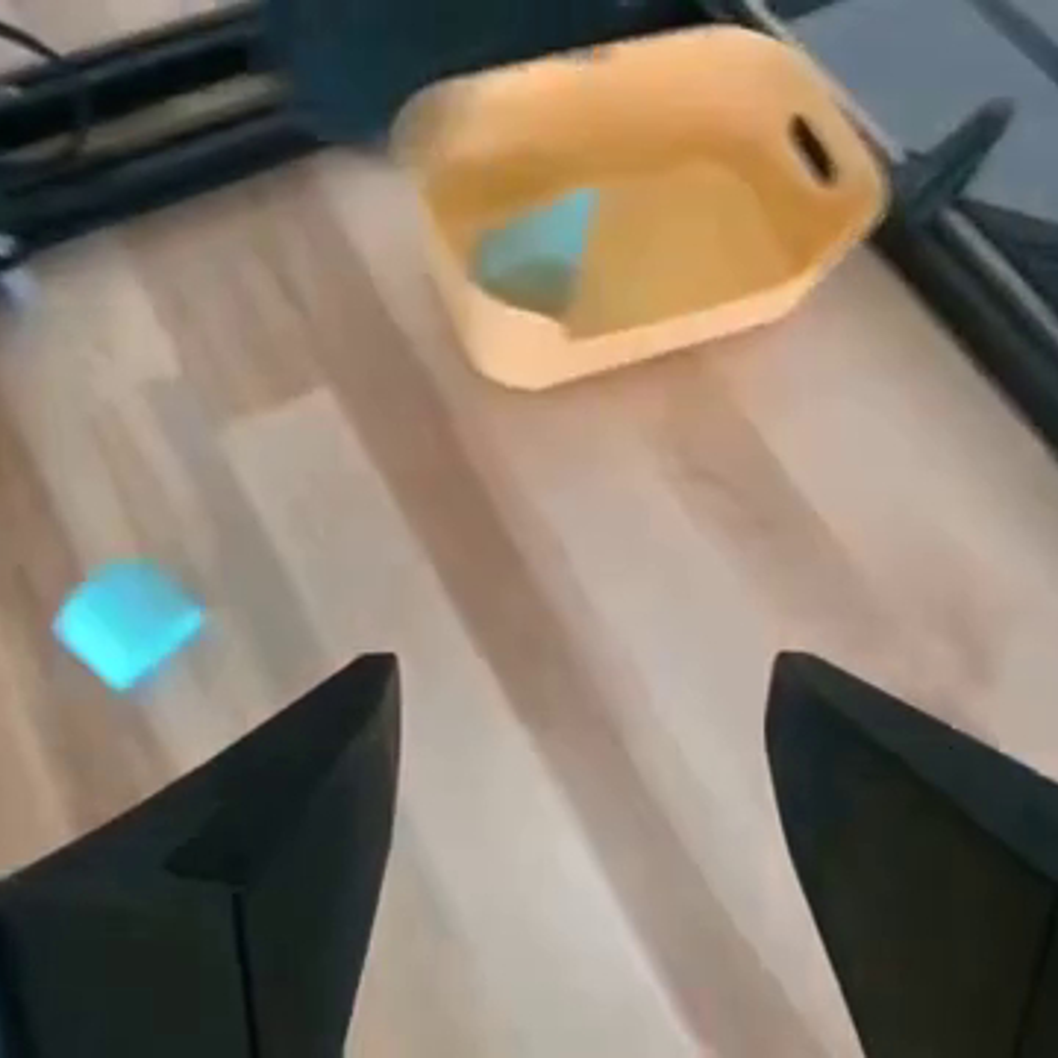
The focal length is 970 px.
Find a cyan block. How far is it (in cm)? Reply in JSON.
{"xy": [133, 618], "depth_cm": 29.8}
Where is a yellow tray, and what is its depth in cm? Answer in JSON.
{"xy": [689, 119], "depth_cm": 37.6}
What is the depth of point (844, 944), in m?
0.09
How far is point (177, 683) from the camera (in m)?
0.30
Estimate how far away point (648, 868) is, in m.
0.28
